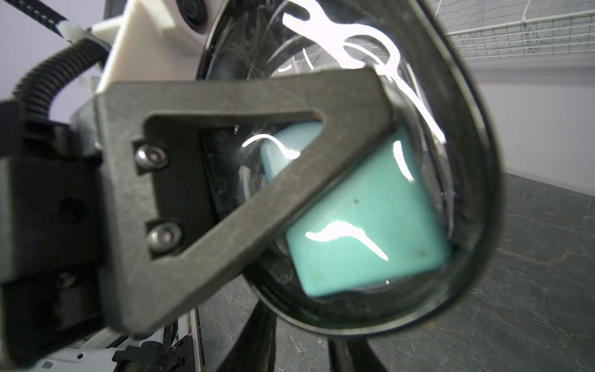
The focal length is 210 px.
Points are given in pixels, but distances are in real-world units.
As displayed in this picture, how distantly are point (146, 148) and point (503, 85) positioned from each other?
0.590 metres

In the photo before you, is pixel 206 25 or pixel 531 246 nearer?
pixel 206 25

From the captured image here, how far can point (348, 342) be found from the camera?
65 mm

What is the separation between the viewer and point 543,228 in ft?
1.161

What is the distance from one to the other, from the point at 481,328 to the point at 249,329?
376mm

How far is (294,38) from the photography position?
0.071 m

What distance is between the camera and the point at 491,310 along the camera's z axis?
0.300 metres

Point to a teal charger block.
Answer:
[363, 226]

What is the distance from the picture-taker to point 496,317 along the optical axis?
0.292m

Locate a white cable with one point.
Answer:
(338, 35)

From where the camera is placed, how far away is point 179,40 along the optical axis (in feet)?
0.277

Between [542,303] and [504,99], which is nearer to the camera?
[542,303]

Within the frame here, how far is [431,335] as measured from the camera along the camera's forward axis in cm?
30.2

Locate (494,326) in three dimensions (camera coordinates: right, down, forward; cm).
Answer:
(26.8, 18.7, 28.5)

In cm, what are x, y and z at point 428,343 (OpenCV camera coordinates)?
(18.4, 21.6, 29.7)

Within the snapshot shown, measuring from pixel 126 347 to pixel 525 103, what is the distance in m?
0.779

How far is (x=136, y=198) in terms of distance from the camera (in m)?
0.051

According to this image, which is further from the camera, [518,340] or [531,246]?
[531,246]

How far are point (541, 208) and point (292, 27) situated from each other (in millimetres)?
549
